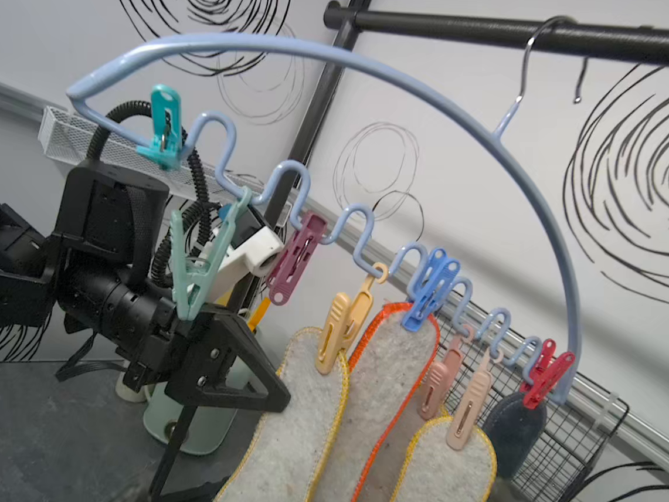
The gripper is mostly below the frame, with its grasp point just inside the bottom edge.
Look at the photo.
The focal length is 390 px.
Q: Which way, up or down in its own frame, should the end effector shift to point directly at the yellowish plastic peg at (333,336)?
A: down
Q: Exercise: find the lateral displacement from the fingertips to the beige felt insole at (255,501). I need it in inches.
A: left 1.8 inches
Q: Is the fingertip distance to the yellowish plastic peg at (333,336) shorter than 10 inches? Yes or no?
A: yes
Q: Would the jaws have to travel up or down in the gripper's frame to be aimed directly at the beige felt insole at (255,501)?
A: down
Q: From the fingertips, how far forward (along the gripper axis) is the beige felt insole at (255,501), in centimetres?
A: 11.4 centimetres
